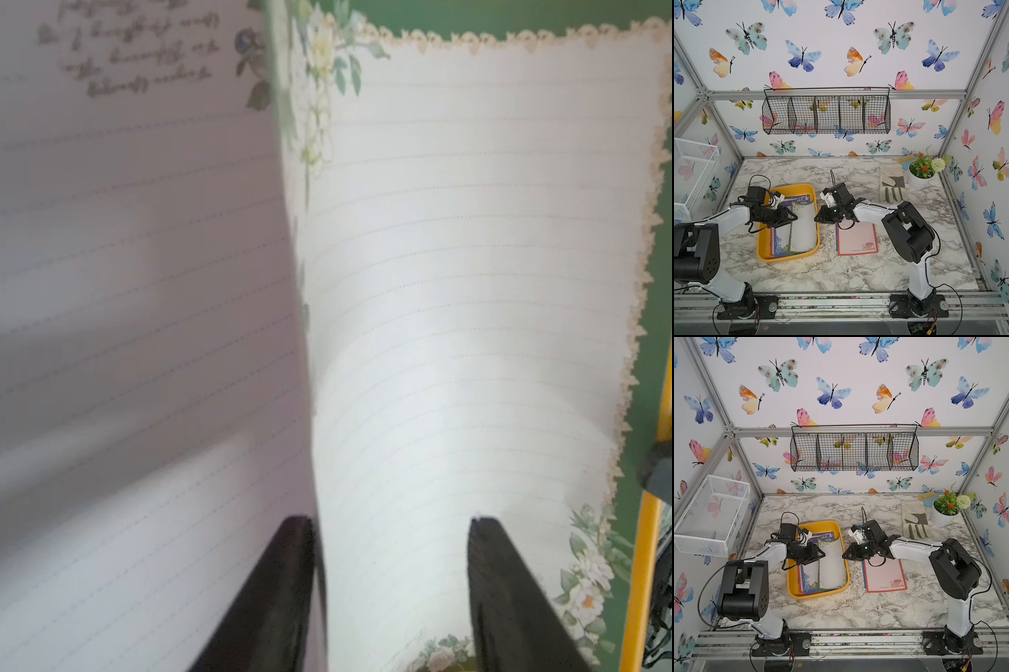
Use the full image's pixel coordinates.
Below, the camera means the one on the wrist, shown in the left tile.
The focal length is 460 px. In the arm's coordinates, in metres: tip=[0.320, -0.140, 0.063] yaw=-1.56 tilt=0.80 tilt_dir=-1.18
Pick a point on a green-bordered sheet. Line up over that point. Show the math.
Green-bordered sheet: pixel (472, 245)
Spot straight below the gripper: (288, 455)
Error right in the image ≈ 0.043 m
Error up in the image ≈ 0.051 m
Image right, in the arm's axes = (cos(yaw), sin(yaw)) = (cos(-1.56), sin(-1.56)) = (0.011, -1.000)
Image up, in the arm's axes = (-sin(yaw), cos(yaw)) = (1.000, 0.011)
Move = error right × image right + error up × image up = 0.043 × (0.011, -1.000) + 0.051 × (1.000, 0.011) = (0.051, -0.042) m
Goal = tip + move = (0.320, -0.140) + (0.051, -0.042) = (0.371, -0.182) m
Distance to move = √(0.051² + (-0.042)²) = 0.066 m
Lined up to begin with (within 0.02 m)? 0.066 ≥ 0.02, so no
